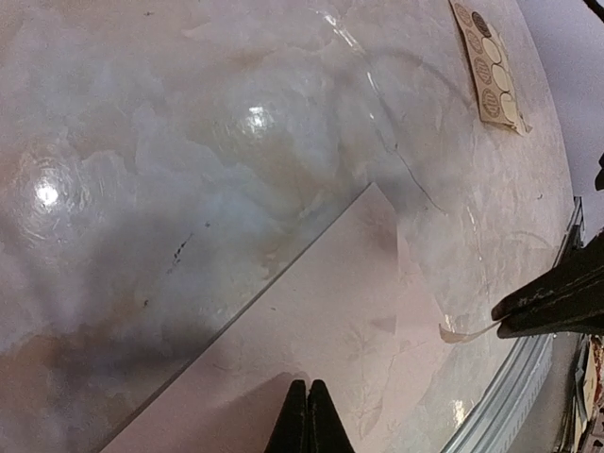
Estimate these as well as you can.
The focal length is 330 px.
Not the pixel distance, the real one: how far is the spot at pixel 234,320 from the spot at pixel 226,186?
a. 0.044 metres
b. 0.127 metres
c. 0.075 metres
a
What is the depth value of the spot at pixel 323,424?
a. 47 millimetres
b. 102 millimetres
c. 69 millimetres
c
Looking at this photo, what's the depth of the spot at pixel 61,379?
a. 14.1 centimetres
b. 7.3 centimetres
b
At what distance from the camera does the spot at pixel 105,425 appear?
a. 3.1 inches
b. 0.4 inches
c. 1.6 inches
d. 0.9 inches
a
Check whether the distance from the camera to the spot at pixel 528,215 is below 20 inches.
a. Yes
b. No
a
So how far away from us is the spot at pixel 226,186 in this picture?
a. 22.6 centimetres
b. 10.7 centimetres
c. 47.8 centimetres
b
